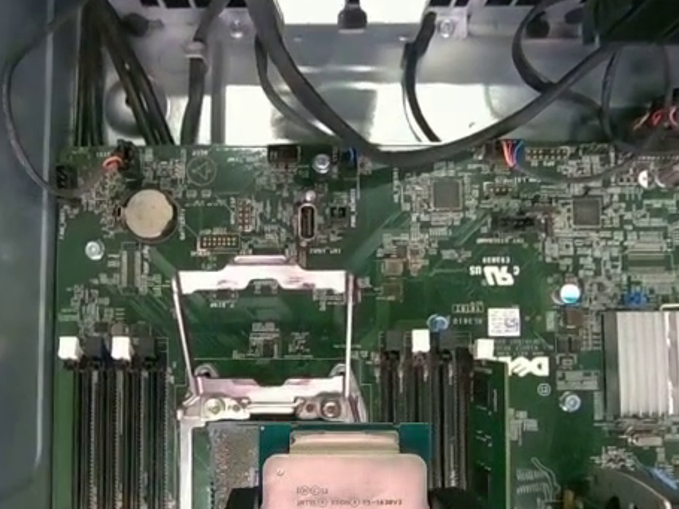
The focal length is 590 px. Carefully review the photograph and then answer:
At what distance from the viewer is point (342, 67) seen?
0.269m

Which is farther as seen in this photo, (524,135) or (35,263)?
(524,135)

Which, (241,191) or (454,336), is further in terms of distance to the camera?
(241,191)

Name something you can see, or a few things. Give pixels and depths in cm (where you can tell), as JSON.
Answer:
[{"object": "cpu cover", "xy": [236, 279]}, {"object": "green motherboard", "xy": [537, 220], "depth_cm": 25.0}]

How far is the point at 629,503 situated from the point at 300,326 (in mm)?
132

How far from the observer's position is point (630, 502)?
193 mm

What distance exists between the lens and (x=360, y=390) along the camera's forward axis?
0.783 ft

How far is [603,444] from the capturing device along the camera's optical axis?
24.1cm

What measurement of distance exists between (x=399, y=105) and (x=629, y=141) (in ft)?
0.317

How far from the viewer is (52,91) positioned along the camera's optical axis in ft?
0.808

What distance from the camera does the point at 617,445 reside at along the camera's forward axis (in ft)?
0.790

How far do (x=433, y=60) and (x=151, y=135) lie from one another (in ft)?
0.424

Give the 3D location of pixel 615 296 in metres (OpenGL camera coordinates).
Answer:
(0.114, -0.017, -0.248)

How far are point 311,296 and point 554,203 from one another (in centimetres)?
10.8

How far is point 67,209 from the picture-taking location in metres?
0.243

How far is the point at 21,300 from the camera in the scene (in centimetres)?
21.7

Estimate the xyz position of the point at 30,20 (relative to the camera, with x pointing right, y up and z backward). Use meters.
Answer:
(-0.120, 0.091, -0.228)

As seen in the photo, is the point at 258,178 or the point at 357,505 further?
the point at 258,178
